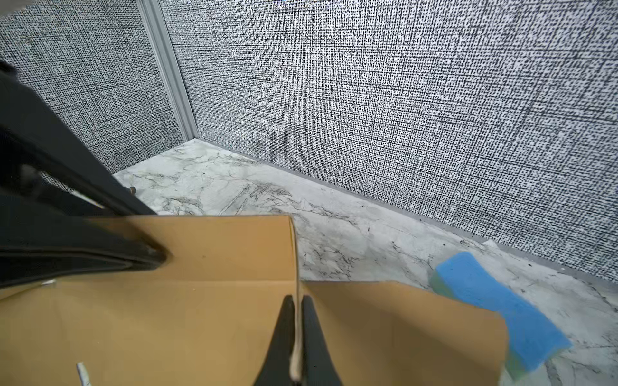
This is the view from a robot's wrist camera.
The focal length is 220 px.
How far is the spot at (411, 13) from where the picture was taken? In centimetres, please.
about 29.7 cm

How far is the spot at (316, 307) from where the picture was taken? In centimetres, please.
about 12.1 cm

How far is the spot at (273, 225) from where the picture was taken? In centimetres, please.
about 10.0 cm

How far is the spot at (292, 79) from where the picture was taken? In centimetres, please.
about 45.3 cm

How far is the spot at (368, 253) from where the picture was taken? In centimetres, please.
about 32.8 cm

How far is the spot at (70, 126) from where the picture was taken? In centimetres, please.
about 50.9 cm

